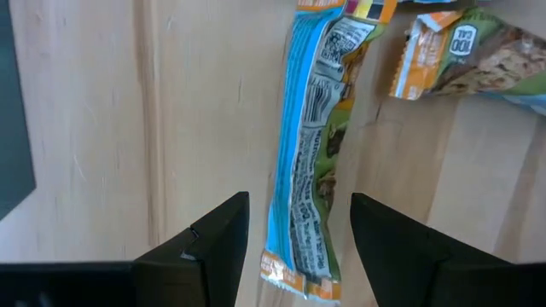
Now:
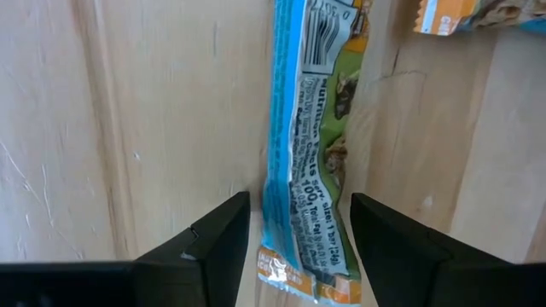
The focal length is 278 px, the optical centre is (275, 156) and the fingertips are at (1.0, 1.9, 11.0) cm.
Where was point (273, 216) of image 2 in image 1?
[275, 227]
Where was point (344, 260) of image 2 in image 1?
[328, 265]
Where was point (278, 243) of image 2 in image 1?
[278, 249]
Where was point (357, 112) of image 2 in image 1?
[346, 149]
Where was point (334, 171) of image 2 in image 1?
[325, 196]
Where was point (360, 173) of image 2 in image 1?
[347, 197]
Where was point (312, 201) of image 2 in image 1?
[305, 219]
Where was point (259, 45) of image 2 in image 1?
[274, 95]
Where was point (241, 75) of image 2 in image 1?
[258, 118]
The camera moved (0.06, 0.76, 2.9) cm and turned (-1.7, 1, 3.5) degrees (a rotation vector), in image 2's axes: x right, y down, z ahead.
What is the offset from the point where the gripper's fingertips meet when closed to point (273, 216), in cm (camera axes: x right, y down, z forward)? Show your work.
In image 1: (275, 227)
Lens distortion: small
Without the rotation = (275, 227) rotated by (1.7, -1, -3.5) degrees = (274, 218)
Disparity in y = 218 - 216 = 2 px, too small to triangulate
Depth ≈ 9.3 cm
Right of the camera = (x - centre x) · depth / focal length = (273 - 275) · 9.3 / 278 = -0.1 cm
Down from the camera = (y - centre y) · depth / focal length = (216 - 156) · 9.3 / 278 = 2.0 cm
From the fingertips = (right, down, depth) - fingertips = (-0.1, 2.0, 9.3) - (1.0, 1.9, 11.0) = (-1.1, 0.1, -1.7) cm
Between the fingers? yes
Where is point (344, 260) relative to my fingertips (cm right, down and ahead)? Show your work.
In image 1: (328, 265)
Lens distortion: small
Without the rotation = (328, 265) rotated by (1.7, -1, -3.5) degrees = (329, 252)
Disparity in x = 329 - 344 = -15 px
Pixels from centre = 329 - 275 = 54 px
Depth = (focal length · move right - pixels from centre · move ahead) / disparity = (278 · 0.06 - 54 · 2.9) / (-15) = (16.68 - 156.6) / (-15) = -139.92 / (-15) = 9.3 cm
Right of the camera = (x - centre x) · depth / focal length = (344 - 275) · 9.3 / 278 = 2.3 cm
Down from the camera = (y - centre y) · depth / focal length = (260 - 156) · 9.3 / 278 = 3.5 cm
From the fingertips = (right, down, depth) - fingertips = (2.3, 3.5, 9.3) - (1.0, 1.9, 11.0) = (1.3, 1.6, -1.7) cm
Between the fingers? yes
